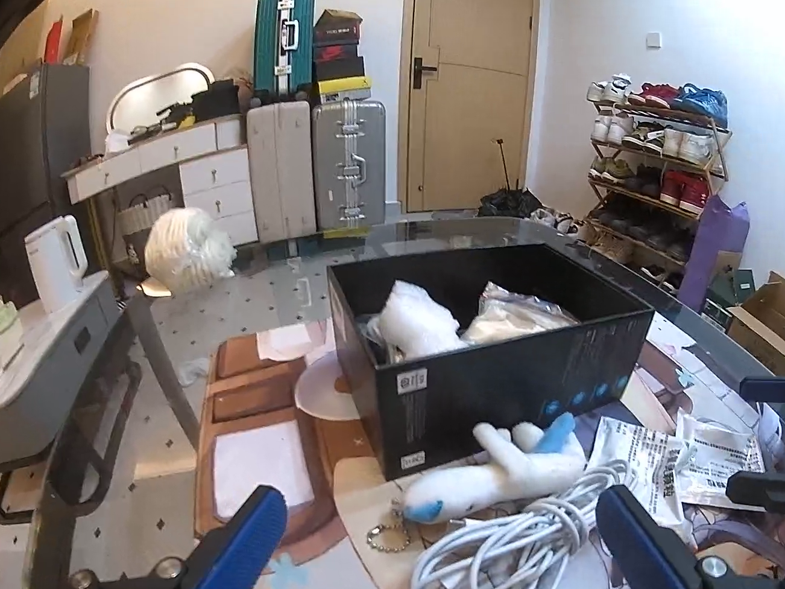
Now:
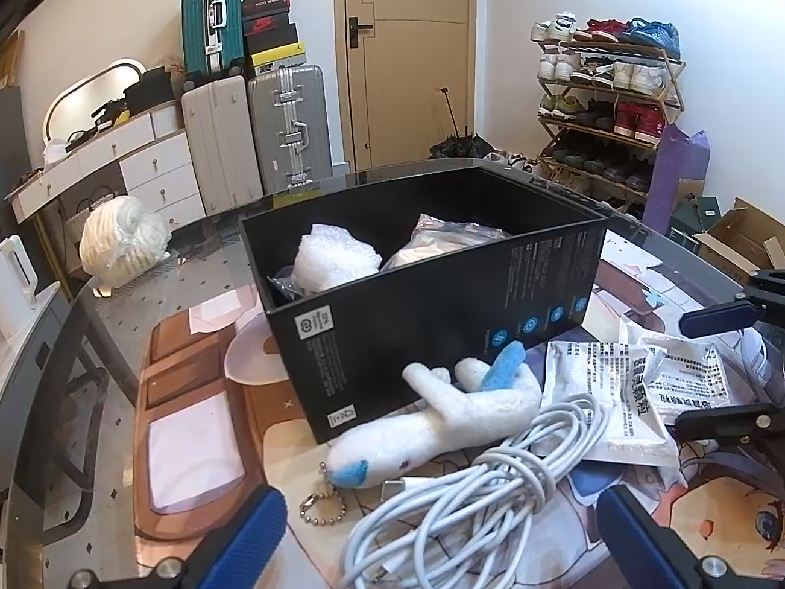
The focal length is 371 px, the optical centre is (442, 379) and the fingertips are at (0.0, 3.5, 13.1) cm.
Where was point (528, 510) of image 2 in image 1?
[565, 551]
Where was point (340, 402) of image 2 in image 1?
[414, 448]
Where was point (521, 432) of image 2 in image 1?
[566, 489]
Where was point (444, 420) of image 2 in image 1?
[507, 475]
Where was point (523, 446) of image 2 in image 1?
[566, 500]
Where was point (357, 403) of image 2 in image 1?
[427, 450]
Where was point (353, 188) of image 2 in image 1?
[430, 251]
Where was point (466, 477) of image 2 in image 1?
[516, 520]
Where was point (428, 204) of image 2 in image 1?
[496, 274]
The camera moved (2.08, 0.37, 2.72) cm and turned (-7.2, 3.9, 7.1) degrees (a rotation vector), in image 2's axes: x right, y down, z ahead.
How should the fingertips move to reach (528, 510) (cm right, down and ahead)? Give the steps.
In image 1: (565, 551)
Lens distortion: too large to triangulate
Depth ~ 12.4 cm
Right of the camera ~ 3.1 cm
Down from the camera ~ 4.7 cm
Offset = (right, down, depth) - fingertips = (3.1, 4.7, 12.4) - (0.0, 3.5, 13.1) = (3.1, 1.2, -0.7) cm
Between the fingers? maybe
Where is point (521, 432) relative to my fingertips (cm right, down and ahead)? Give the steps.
In image 1: (566, 489)
Lens distortion: too large to triangulate
Depth ~ 14.7 cm
Right of the camera = (x - centre x) * depth / focal length = (521 - 442) * 14.7 / 371 = 3.1 cm
Down from the camera = (y - centre y) * depth / focal length = (432 - 379) * 14.7 / 371 = 2.1 cm
Offset = (right, down, depth) - fingertips = (3.1, 2.1, 14.7) - (0.0, 3.5, 13.1) = (3.1, -1.4, 1.6) cm
Between the fingers? no
